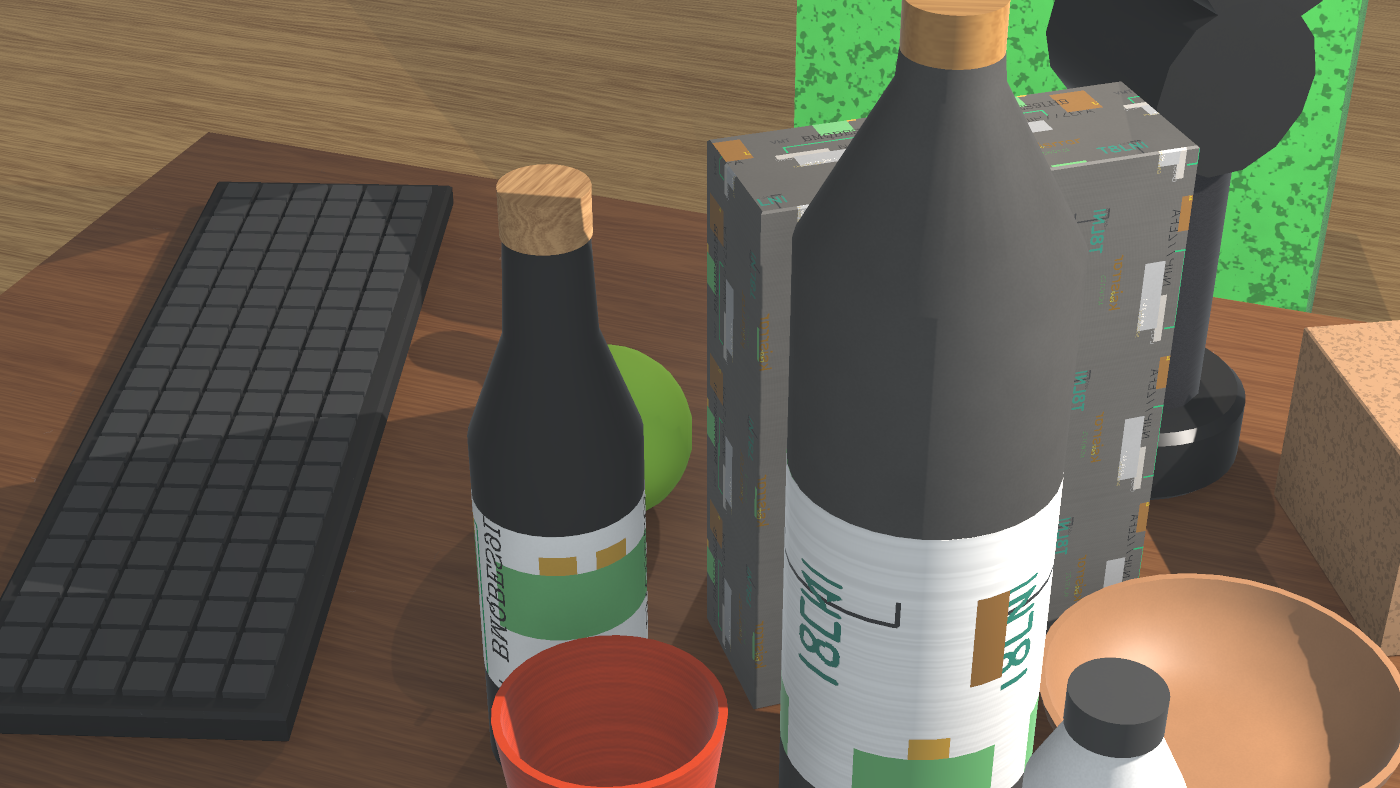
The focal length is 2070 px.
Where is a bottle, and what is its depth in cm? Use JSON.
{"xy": [554, 443], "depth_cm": 67.6}
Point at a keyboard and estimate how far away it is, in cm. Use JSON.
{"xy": [223, 472], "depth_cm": 89.4}
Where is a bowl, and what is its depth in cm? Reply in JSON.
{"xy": [1242, 680], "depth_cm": 79.3}
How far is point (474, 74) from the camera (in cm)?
331.7
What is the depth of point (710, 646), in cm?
82.2
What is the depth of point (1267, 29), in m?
0.799
